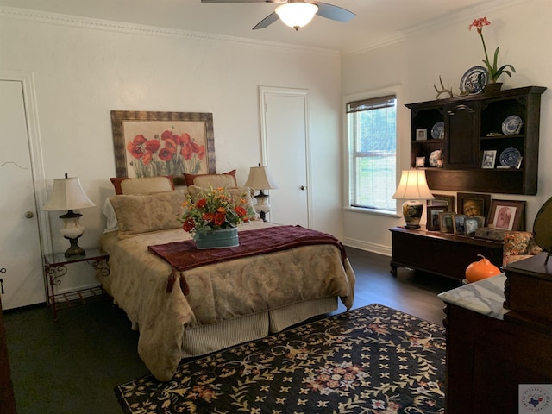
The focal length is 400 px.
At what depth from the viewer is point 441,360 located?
258 centimetres

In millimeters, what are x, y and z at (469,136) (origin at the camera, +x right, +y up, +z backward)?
(1920, 697, -3971)

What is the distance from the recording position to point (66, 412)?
2.23 m

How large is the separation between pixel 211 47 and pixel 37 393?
151 inches

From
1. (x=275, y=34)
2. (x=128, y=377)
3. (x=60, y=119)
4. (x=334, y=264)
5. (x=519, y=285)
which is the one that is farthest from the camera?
(x=275, y=34)

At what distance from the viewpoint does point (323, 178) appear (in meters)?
5.77

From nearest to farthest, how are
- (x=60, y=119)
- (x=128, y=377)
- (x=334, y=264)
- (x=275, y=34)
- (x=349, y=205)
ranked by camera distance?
(x=128, y=377)
(x=334, y=264)
(x=60, y=119)
(x=275, y=34)
(x=349, y=205)

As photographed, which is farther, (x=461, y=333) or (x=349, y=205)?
(x=349, y=205)

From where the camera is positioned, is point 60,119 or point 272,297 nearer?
point 272,297

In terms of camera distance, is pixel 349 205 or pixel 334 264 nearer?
pixel 334 264

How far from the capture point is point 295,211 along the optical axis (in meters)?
5.55

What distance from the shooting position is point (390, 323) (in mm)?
3166

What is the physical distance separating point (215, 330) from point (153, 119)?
2.55 meters

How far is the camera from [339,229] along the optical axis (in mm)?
6020

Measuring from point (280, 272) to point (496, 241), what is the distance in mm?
2008

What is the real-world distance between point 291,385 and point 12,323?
2.69 meters

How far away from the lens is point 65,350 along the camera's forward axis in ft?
9.71

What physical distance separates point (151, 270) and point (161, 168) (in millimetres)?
1931

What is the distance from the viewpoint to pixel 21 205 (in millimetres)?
3791

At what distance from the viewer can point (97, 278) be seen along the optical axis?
414 centimetres

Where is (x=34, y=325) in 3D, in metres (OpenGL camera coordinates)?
(-2.09, -1.02, -3.46)

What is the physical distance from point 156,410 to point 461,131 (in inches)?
144

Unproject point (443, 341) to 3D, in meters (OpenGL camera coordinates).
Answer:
(1.19, -0.95, -2.85)
